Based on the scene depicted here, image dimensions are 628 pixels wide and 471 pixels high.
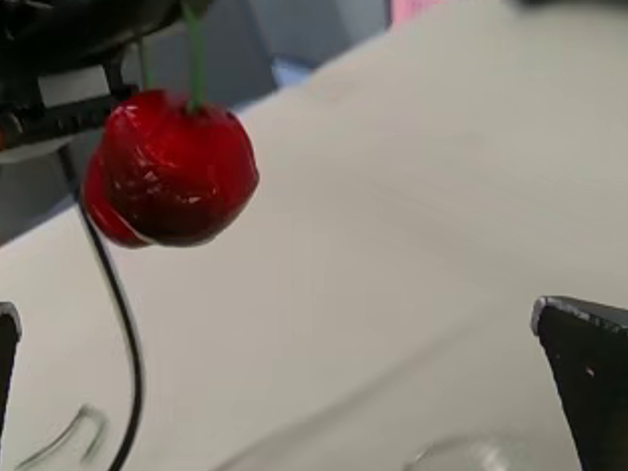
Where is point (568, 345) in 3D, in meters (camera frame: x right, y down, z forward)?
(0.030, 0.013, 0.099)

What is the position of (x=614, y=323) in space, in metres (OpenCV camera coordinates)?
(0.032, 0.010, 0.090)

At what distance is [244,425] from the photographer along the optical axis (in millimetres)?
383

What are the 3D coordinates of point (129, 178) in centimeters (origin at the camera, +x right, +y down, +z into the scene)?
(-3.6, -1.1, 15.0)

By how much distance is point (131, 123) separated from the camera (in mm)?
153

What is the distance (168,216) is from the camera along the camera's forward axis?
0.151 meters

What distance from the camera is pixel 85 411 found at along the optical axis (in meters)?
0.431

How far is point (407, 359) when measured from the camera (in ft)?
1.271

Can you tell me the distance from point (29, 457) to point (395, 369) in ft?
0.667

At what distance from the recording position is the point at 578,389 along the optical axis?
96 mm

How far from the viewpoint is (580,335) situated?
0.096m

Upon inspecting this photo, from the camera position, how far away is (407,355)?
0.390m

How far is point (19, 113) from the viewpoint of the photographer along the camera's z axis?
192 mm
